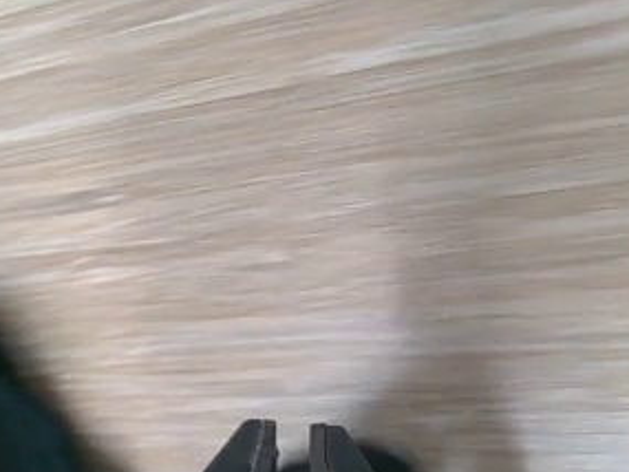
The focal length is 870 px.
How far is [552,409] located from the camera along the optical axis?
0.201 metres

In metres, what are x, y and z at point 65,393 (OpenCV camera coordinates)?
(-0.076, 0.048, 0.260)

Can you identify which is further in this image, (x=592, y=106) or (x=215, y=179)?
(x=215, y=179)

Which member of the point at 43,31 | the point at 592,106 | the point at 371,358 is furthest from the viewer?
the point at 43,31

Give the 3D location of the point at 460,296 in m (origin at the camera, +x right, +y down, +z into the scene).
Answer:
(0.035, 0.015, 0.206)

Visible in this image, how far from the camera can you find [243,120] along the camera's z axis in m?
0.223

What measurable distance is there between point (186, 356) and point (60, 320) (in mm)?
44

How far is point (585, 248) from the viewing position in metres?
0.193

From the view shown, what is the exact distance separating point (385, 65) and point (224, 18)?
44 mm

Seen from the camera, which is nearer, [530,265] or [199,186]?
[530,265]

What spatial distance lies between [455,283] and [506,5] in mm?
63

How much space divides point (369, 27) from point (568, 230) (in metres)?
0.065

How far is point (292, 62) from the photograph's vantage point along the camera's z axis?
0.706 ft

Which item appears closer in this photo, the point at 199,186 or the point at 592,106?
the point at 592,106

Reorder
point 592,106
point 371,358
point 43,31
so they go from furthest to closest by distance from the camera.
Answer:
point 43,31, point 371,358, point 592,106

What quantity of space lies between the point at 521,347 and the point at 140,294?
10.7 centimetres

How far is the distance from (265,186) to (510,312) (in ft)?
0.226

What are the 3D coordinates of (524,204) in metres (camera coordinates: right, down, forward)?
(0.047, -0.007, 0.197)

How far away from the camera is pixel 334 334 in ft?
0.725

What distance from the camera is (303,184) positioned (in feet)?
0.717

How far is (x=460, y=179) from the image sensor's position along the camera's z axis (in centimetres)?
20.2

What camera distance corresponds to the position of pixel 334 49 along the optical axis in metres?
0.210

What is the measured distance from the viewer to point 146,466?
9.89 inches
